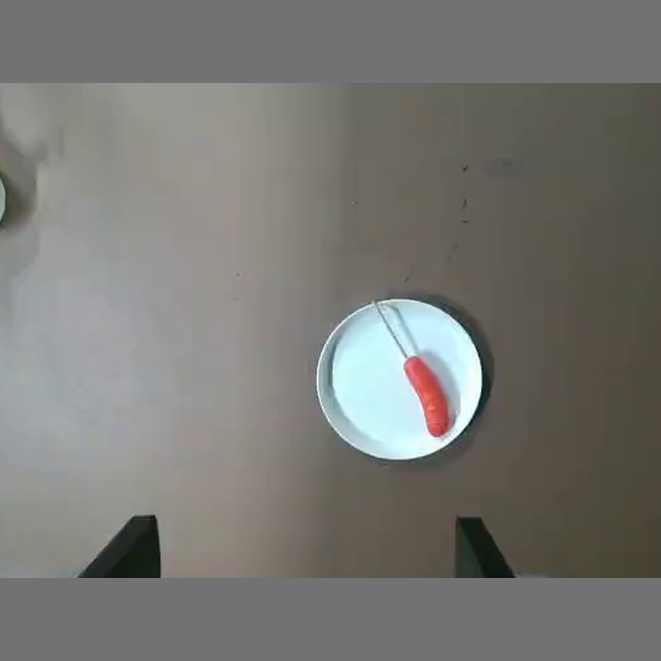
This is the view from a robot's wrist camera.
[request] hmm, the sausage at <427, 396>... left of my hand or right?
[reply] right
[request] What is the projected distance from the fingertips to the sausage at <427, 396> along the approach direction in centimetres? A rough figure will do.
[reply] 39
